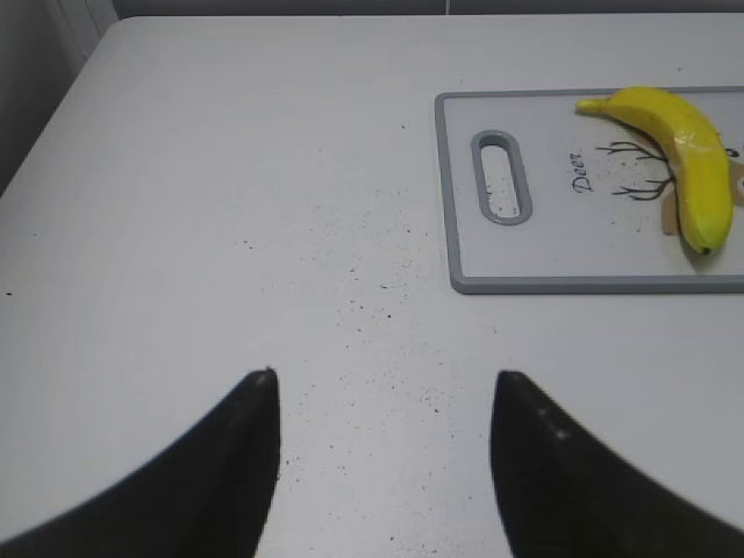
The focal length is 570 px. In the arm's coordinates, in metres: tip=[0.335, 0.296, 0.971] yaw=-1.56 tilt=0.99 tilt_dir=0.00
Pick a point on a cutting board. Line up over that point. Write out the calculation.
Cutting board: at (558, 262)
Spot straight below the gripper: below the image
Offset right in the image ~ 0.132 m
Offset up in the image ~ 0.199 m
Image right, in the arm's axes = (cos(yaw), sin(yaw)) = (cos(-1.56), sin(-1.56)) = (0.011, -1.000)
Image up, in the arm's axes = (-sin(yaw), cos(yaw)) = (1.000, 0.011)
Move = offset right * image right + offset up * image up = 0.132 * (0.011, -1.000) + 0.199 * (1.000, 0.011) = (0.200, -0.130) m
New position = tip + move = (0.335, 0.296) + (0.200, -0.130) = (0.535, 0.166) m
Distance to move = sqrt(0.200**2 + (-0.130)**2) = 0.239 m
Lined up already (within 0.02 m)? 0.239 >= 0.02, so no
